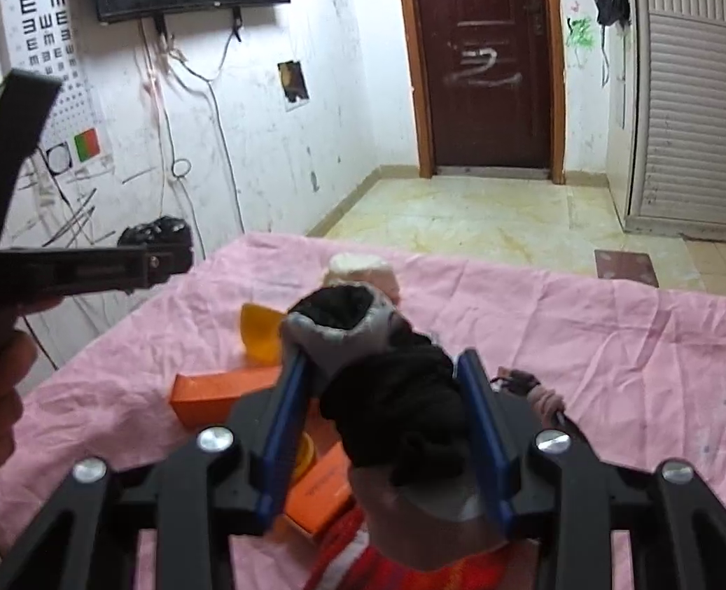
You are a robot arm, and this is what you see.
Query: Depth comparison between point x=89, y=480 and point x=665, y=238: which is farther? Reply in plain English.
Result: Point x=665, y=238, by depth.
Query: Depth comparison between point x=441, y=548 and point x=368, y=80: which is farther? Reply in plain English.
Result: Point x=368, y=80, by depth.
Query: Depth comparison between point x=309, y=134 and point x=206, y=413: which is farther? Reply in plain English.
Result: Point x=309, y=134, by depth.
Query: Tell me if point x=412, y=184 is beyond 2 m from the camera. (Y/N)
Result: Y
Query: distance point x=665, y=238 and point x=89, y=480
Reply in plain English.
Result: Around 2.20 m.
